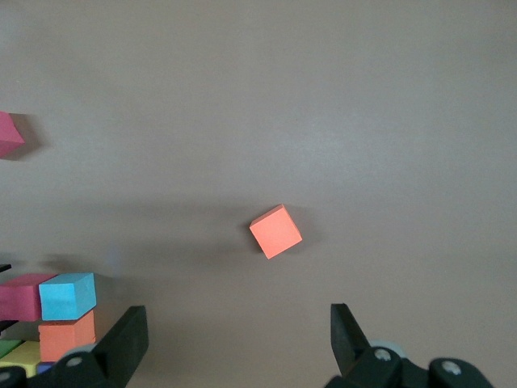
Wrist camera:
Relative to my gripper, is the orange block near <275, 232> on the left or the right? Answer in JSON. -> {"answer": "right"}
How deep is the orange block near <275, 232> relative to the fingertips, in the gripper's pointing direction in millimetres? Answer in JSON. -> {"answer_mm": 320}
